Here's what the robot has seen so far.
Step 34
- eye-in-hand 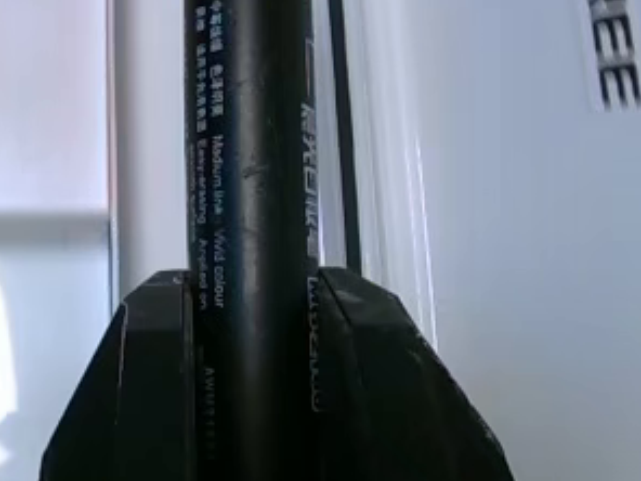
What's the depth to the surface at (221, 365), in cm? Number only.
10.7
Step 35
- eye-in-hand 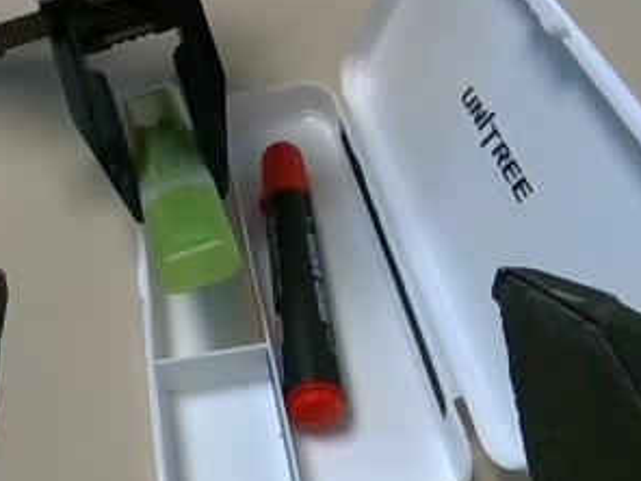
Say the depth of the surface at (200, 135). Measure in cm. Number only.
29.0
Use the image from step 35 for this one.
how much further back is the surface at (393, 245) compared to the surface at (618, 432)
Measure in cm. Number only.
20.2
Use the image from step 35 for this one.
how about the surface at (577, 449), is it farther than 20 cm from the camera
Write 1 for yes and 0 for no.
0
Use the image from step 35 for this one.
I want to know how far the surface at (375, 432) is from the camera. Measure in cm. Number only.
25.5
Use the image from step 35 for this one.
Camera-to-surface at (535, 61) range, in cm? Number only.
26.0
